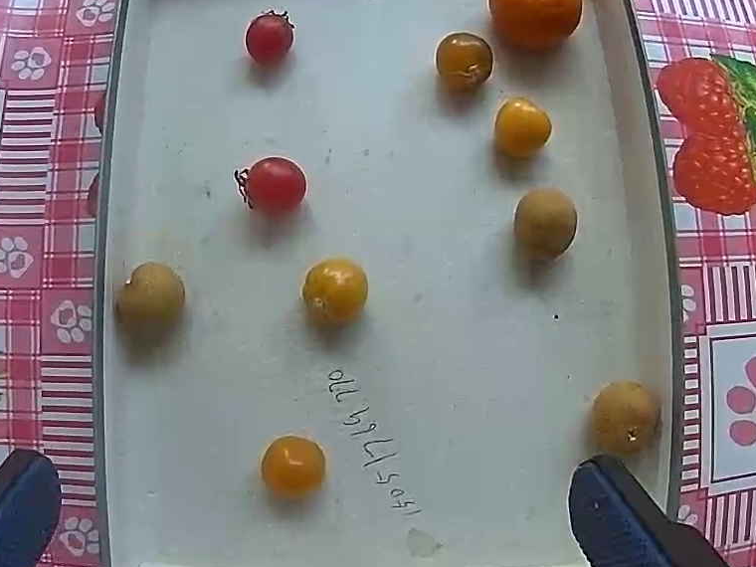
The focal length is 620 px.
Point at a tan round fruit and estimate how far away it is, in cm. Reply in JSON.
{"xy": [545, 216], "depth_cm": 20.9}
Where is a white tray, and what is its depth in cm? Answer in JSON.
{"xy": [479, 364], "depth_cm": 22.5}
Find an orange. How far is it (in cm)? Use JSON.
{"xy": [534, 0], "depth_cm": 21.1}
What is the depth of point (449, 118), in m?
0.239
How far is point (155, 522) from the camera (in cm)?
23.2
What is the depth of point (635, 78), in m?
0.208
